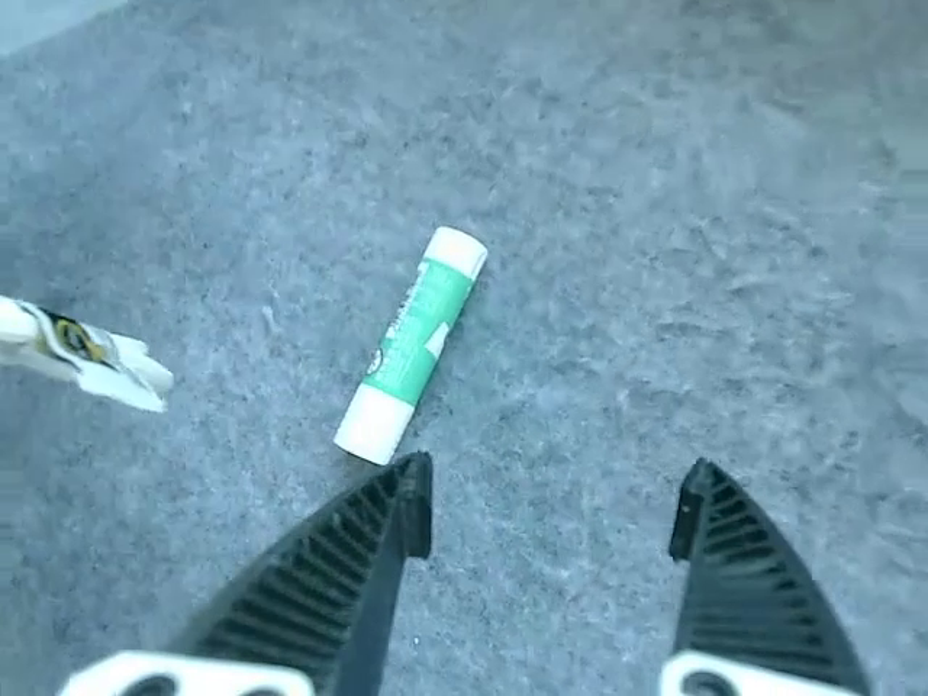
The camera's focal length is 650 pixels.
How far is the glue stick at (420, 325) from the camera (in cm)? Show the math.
True size ≈ 8.1 cm
Edges: (358, 457), (464, 234)
Size in pixels = √((464 − 358)² + (457 − 234)²) = 247 px
Depth = focal length × true size ÷ size in pixels = 650 × 8.1 ÷ 247 = 21.3 cm
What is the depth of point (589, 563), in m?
0.197
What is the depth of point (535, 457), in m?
0.210
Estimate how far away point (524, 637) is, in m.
0.196
